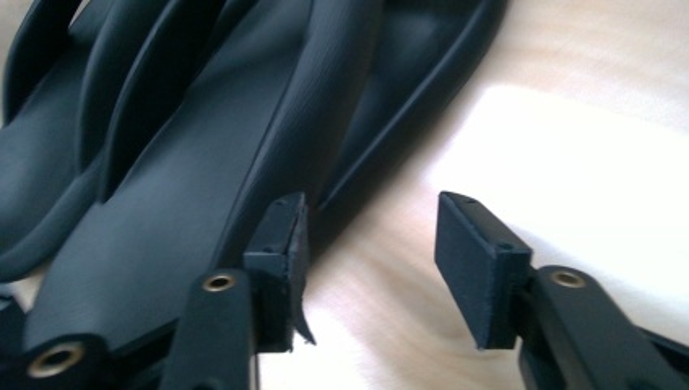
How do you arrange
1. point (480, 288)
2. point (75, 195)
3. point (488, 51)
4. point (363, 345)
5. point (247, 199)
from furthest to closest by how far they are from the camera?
1. point (75, 195)
2. point (488, 51)
3. point (363, 345)
4. point (247, 199)
5. point (480, 288)

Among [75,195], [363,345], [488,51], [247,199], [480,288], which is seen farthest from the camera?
[75,195]

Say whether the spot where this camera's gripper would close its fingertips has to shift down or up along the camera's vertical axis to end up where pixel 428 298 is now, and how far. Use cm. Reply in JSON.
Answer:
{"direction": "down", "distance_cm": 3.2}

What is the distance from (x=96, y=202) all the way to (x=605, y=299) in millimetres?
209

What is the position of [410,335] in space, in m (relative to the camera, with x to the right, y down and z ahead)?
(0.024, 0.051, 0.128)

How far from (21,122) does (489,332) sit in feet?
0.82

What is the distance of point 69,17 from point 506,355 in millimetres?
266

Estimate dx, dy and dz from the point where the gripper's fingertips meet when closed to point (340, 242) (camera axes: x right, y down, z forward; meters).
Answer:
(-0.010, 0.014, 0.035)

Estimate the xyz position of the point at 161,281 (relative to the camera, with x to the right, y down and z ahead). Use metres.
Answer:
(-0.075, 0.036, 0.146)

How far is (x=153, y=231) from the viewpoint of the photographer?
16.1 centimetres

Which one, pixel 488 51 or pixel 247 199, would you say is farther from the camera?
pixel 488 51

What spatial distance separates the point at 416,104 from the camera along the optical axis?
15.2 cm

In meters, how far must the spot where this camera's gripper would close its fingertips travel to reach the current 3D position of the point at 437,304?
0.04

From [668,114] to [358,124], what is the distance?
116mm

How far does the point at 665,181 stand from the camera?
12.3 cm

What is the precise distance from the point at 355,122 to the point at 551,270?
0.10m

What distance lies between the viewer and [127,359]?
0.198ft

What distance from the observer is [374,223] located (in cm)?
14.6

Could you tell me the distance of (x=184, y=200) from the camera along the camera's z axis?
162 millimetres

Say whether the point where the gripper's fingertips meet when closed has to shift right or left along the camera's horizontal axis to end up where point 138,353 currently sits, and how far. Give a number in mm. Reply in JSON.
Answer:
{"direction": "left", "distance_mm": 45}

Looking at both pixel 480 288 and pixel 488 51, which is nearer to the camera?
pixel 480 288

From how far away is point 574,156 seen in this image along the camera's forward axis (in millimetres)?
134

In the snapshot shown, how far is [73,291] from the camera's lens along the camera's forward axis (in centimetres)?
16.3

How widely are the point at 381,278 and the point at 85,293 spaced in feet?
0.45

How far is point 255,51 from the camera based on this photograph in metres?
0.18

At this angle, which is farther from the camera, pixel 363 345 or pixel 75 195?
pixel 75 195

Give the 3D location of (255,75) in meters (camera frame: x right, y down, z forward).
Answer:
(-0.045, -0.061, 0.179)
